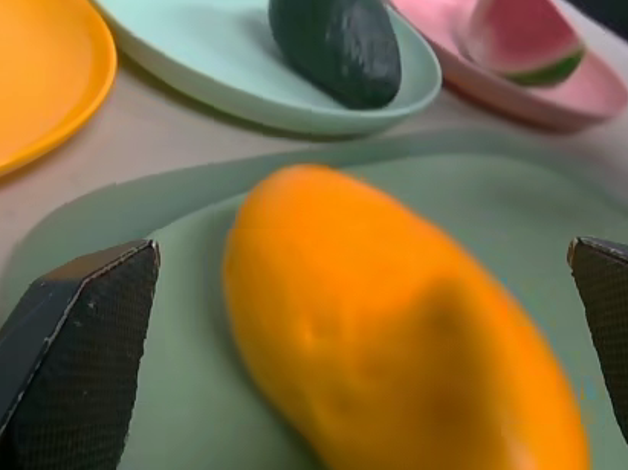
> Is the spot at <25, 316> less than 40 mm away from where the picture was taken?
Nope.
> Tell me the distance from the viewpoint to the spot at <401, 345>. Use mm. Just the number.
130
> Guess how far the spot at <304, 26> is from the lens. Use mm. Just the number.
291
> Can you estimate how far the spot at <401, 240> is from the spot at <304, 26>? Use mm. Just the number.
179
